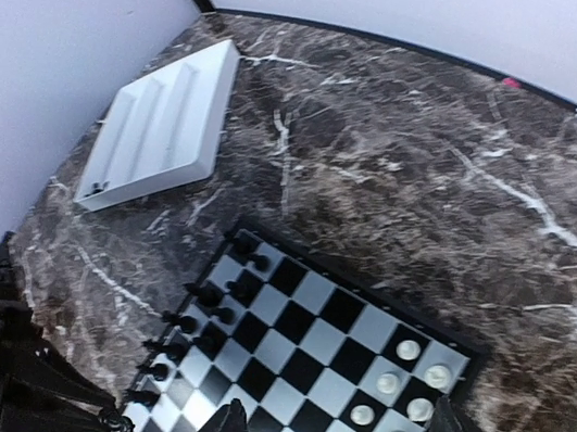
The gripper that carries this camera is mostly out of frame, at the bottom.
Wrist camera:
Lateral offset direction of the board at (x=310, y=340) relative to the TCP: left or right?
left
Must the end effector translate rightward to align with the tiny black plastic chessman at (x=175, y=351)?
No.
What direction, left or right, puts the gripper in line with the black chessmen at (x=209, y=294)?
left
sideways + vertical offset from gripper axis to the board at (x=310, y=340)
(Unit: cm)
2.5 to the left and 12.8 down
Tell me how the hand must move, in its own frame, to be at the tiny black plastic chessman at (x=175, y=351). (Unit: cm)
16.5 to the left, 16.5 down and 19.4 forward
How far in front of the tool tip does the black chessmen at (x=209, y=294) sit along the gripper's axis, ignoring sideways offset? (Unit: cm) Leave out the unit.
23.3
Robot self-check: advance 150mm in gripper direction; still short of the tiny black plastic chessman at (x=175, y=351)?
Yes.
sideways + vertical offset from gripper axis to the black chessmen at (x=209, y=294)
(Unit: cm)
13.0 to the left and 12.0 down
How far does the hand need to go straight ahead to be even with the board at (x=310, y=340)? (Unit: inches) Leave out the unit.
7.1
